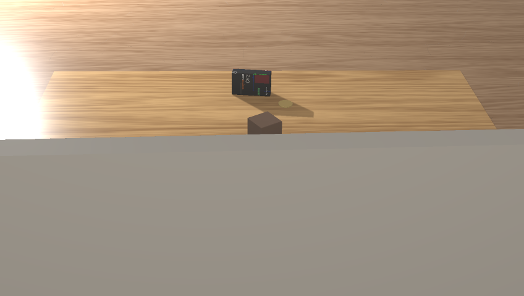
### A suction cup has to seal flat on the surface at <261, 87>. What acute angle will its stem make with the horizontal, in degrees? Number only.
0

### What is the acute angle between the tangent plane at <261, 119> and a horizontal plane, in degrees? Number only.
0

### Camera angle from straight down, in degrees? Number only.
58

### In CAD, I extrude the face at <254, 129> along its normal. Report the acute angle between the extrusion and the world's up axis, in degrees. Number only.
90

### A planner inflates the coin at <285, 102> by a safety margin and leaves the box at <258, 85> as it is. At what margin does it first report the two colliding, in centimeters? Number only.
2

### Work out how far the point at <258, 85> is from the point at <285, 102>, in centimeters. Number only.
5

